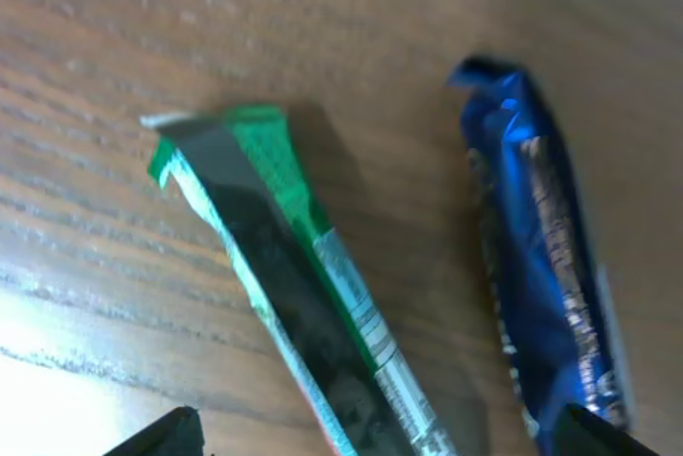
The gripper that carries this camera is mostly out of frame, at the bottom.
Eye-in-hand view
- The green snack bar at (308, 314) is on the left or the right of the end effector? Reply in plain English.
- Left, I think.
- What left/right and up/down correction puts the blue snack bar at (540, 284) dead ahead of the jaws in mm? Reply in plain English.
- It needs 43 mm right and 16 mm up.
- Teleop check — nudging the hand 49 mm forward, would it still be short of the green snack bar at (308, 314)?
- No
- How much approach distance remains between the fingertips and the blue snack bar at (540, 284) in mm? Reply in plain English.
- About 39 mm.
